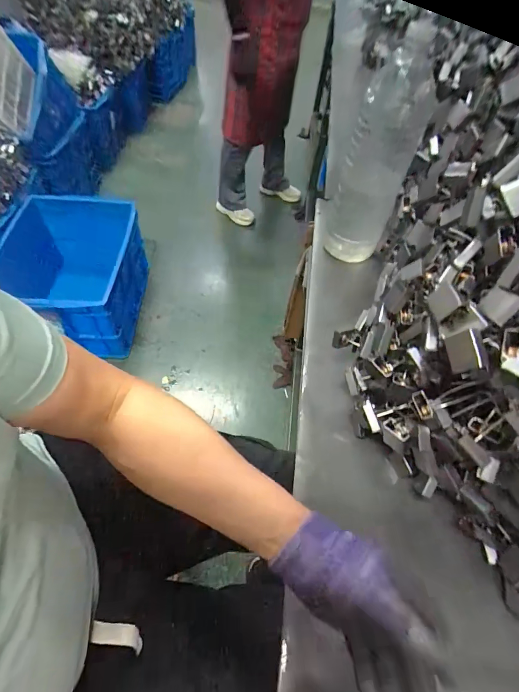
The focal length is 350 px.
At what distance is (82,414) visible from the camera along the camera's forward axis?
0.30 meters

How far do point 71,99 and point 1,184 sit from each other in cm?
63.3

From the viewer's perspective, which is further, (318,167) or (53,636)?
(318,167)

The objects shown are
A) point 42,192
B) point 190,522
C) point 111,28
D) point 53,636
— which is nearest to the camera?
point 53,636

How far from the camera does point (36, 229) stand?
137.8cm

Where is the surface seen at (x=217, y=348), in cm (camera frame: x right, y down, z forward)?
(-18.1, 1.2, 148.4)

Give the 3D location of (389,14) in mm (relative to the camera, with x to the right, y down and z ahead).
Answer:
(517, -1325, 1451)

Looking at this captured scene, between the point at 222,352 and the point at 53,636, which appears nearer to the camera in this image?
the point at 53,636

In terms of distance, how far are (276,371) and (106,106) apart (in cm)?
163.3

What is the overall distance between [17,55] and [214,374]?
1442 mm

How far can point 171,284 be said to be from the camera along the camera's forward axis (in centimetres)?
161.1

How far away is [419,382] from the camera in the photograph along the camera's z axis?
377mm

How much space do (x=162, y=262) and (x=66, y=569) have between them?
58.49 inches

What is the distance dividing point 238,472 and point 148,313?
1333 mm

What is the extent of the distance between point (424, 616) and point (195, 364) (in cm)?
126.7

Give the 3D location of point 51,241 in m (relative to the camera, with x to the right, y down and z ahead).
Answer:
(-0.844, -0.419, 1.420)

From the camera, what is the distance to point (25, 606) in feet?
0.76

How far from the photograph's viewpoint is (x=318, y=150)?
1.58 meters

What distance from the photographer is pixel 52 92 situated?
4.719 ft

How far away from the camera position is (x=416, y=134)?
0.49 metres

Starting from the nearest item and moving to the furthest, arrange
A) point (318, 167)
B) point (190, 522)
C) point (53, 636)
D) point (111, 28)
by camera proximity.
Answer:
point (53, 636) < point (190, 522) < point (318, 167) < point (111, 28)

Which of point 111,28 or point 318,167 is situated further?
point 111,28

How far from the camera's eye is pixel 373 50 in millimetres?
1254
